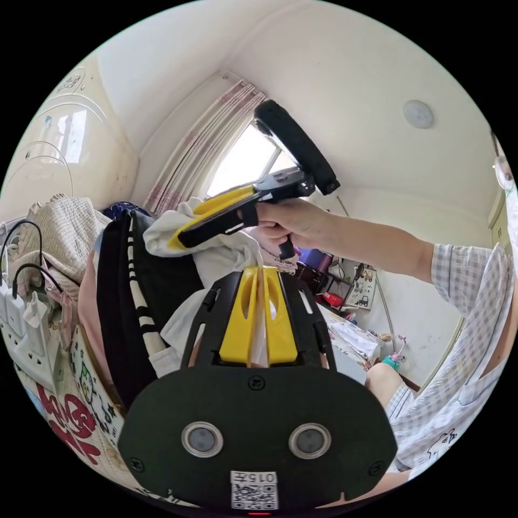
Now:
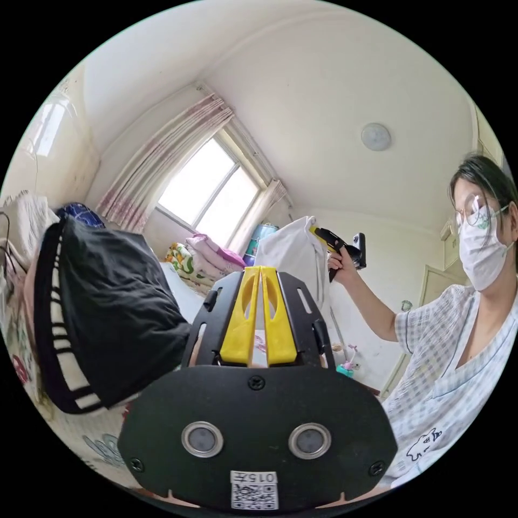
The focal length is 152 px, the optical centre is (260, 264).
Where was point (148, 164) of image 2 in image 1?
[191, 156]
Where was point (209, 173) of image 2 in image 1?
[253, 160]
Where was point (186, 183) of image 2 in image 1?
[231, 171]
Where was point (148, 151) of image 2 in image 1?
[188, 144]
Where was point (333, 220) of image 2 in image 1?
[383, 202]
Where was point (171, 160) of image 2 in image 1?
[213, 150]
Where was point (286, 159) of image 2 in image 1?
[330, 140]
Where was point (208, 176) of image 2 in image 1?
[252, 163]
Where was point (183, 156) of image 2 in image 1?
[225, 145]
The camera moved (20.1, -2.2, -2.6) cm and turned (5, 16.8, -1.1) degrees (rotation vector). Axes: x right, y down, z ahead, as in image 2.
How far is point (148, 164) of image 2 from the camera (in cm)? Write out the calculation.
Match in image 1: (191, 156)
Lens distortion: too large to triangulate
Depth ≈ 209.7 cm
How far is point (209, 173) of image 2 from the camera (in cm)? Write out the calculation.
Match in image 1: (253, 160)
Lens distortion: too large to triangulate
Depth ≈ 352.3 cm
